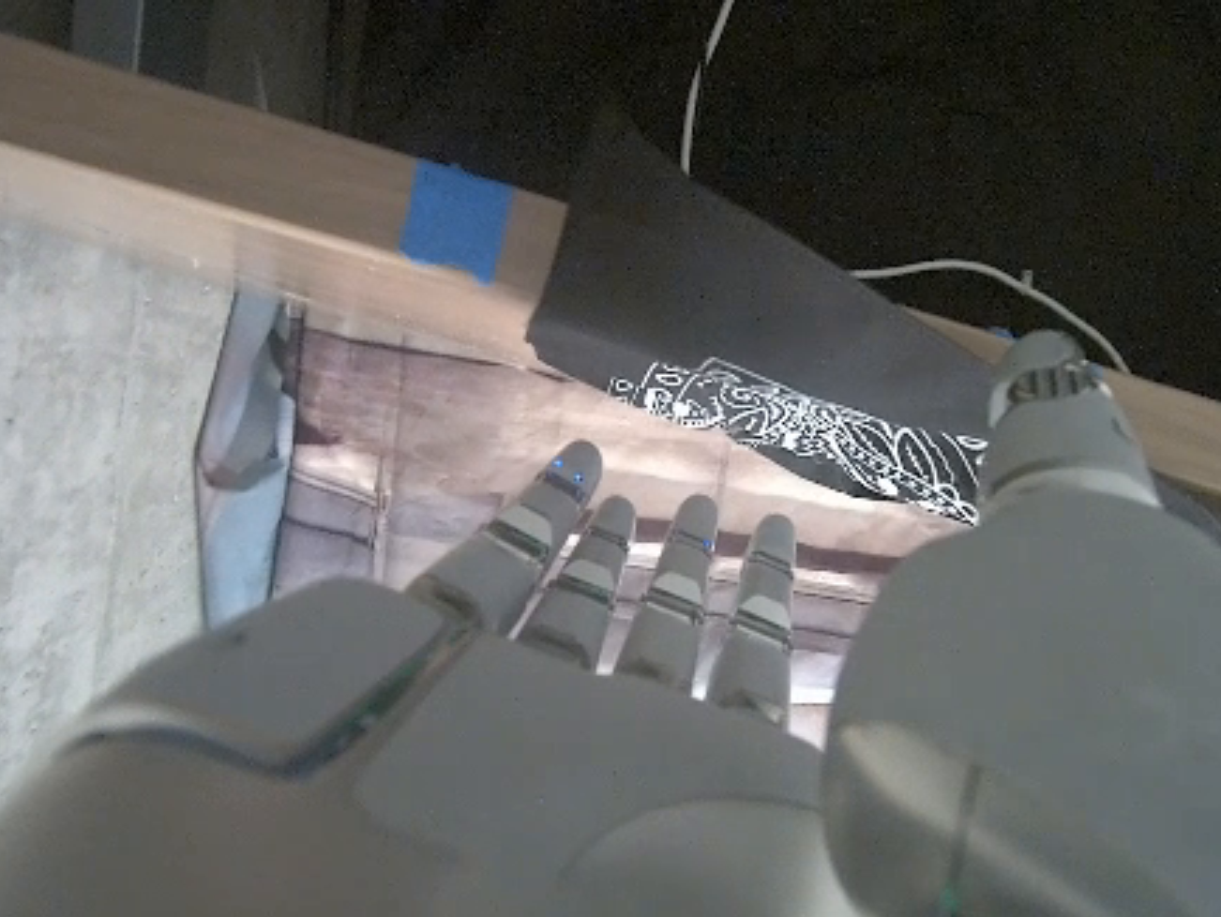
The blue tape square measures 2.5 cm across.
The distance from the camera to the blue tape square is 15.9 cm.
